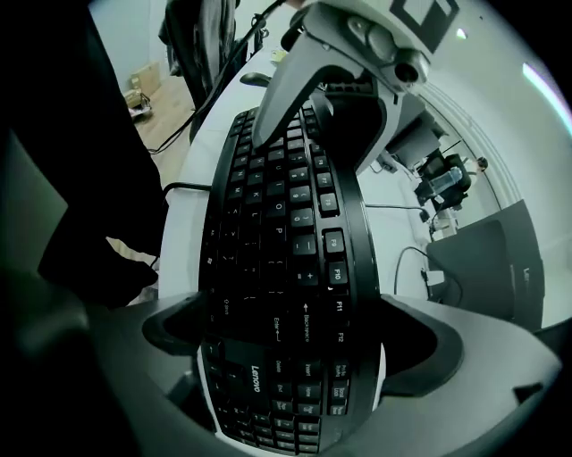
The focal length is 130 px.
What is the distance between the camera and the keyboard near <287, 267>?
101 mm.
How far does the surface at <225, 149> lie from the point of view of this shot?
138 mm.
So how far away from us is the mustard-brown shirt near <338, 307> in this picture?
Mustard-brown shirt not found.
